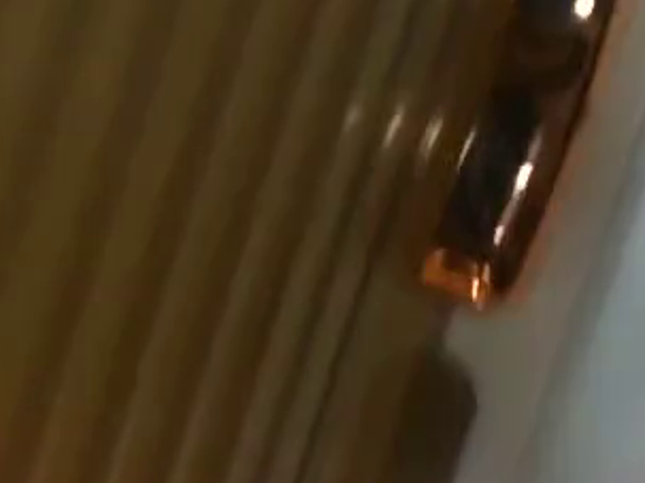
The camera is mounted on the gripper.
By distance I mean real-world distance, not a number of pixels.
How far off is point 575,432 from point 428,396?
3.6 cm
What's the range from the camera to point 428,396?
31.5 cm
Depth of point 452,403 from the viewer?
31.3 cm
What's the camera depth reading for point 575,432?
30.0 cm
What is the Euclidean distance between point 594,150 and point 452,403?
6.8 cm
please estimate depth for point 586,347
30.0 cm
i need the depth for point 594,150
30.5 cm
